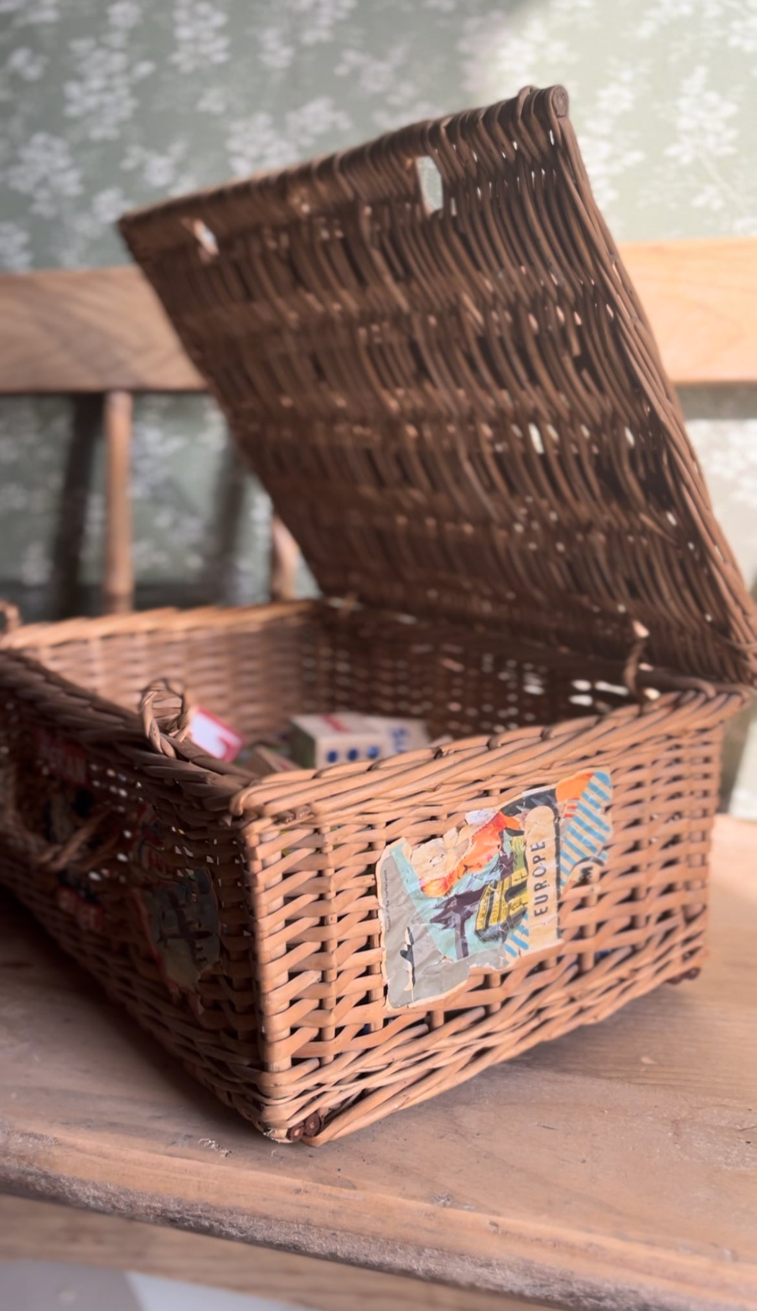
Estimate how far from the lens the faded sticker on basket side at (488,885) is. Give it in cm. Just the number. -> 87.5
Which would need a longer box to fit in, the faded sticker on basket side at (488,885) or the basket handle loop at (165,715)? -> faded sticker on basket side
Not the pixel distance, the real one: how far is the basket handle loop at (165,715) from the faded sticker on basket side at (488,885)? Give it in cm. Just the number. -> 19.3
